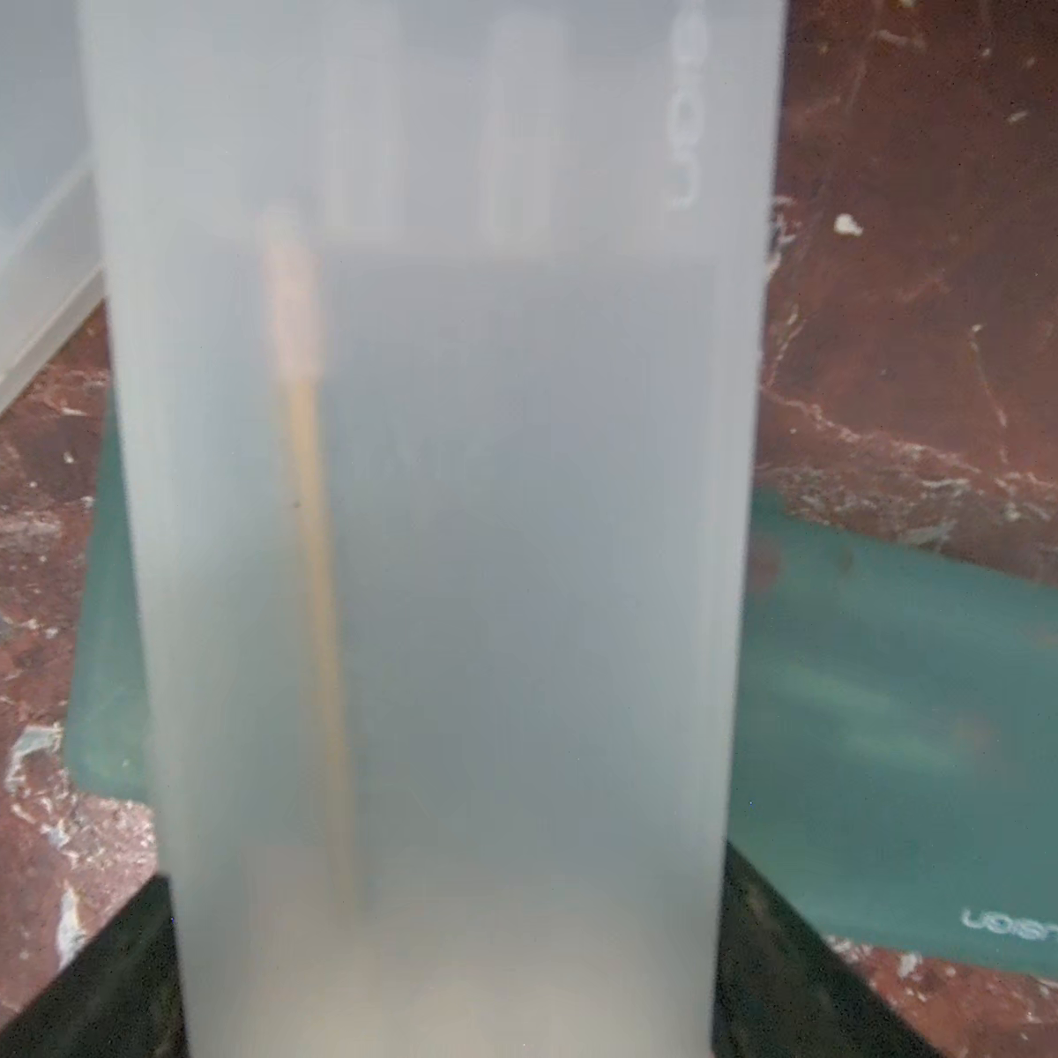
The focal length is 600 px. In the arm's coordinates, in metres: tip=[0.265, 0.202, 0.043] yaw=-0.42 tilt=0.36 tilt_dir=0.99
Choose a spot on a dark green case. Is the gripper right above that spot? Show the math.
Dark green case: at (949, 733)
Where the gripper would land: (445, 754)
Error right in the picture ≈ 0.089 m
Error up in the picture ≈ 0.014 m
Picture right, in the arm's axes = (cos(yaw), sin(yaw)) = (cos(-0.42), sin(-0.42)) = (0.913, -0.408)
Picture up, in the arm's axes = (-sin(yaw), cos(yaw)) = (0.408, 0.913)
Move = error right · picture right + error up · picture up = 0.089 · (0.913, -0.408) + 0.014 · (0.408, 0.913) = (0.087, -0.024) m
New position = tip + move = (0.265, 0.202) + (0.087, -0.024) = (0.352, 0.178) m
Length of the move = √(0.087² + (-0.024)²) = 0.090 m
Lined up (within 0.02 m)? 0.090 ≥ 0.02, so no
